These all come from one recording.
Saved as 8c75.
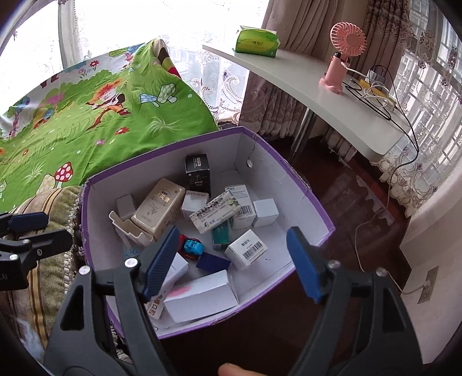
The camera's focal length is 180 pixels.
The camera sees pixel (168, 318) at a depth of 19.8 centimeters.
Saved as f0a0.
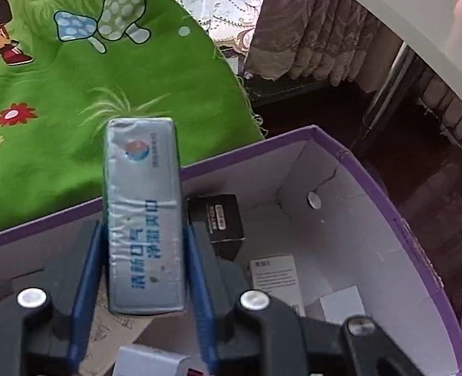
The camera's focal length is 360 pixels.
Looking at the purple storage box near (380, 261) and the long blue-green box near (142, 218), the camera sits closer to the long blue-green box.
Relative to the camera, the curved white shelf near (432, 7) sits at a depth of 29.2 centimeters.
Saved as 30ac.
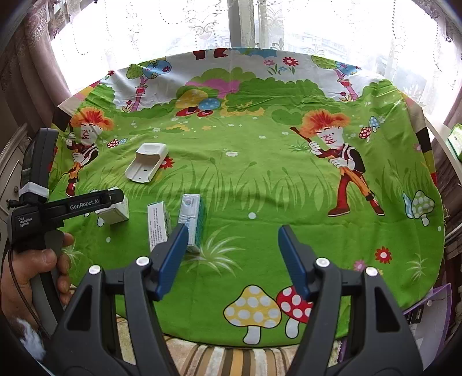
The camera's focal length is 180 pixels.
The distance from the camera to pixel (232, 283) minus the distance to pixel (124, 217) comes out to -5.0 centimeters.
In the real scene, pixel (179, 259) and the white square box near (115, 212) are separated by 18.9 centimeters, point to point.
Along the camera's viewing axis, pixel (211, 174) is 28.8 centimeters out.
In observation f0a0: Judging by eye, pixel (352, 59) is 109.4 centimeters from the camera.
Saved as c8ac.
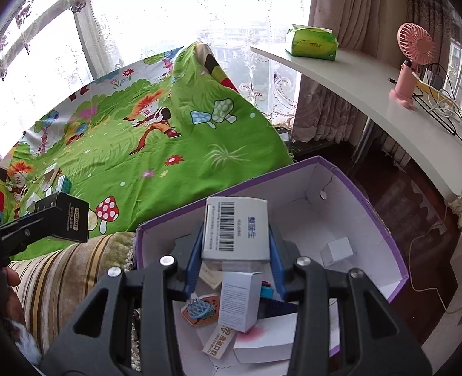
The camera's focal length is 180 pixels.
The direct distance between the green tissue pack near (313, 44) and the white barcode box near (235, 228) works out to 49.7 centimeters.
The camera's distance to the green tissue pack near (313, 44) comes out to 33.0 centimeters.
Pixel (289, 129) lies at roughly 98.0 centimeters from the camera.
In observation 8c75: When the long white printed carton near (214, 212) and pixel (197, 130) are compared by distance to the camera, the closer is the long white printed carton near (214, 212).
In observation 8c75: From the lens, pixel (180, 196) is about 29.0 centimeters away.
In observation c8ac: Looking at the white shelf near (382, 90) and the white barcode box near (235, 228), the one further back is the white shelf.
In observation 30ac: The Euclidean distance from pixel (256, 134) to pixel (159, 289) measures 32.9 centimeters.
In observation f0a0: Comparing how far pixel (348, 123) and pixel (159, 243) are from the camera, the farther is pixel (348, 123).
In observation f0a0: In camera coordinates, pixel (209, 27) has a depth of 89.3 centimeters.
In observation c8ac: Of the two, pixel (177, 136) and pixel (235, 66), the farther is pixel (235, 66).
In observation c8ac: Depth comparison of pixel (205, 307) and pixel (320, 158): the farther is pixel (320, 158).
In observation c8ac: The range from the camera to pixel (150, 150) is 33.8 centimeters.
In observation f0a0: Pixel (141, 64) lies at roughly 29.1 centimeters from the camera.
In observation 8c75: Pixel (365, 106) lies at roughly 32.6 centimeters from the camera.
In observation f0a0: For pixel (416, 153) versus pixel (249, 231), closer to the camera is pixel (249, 231).
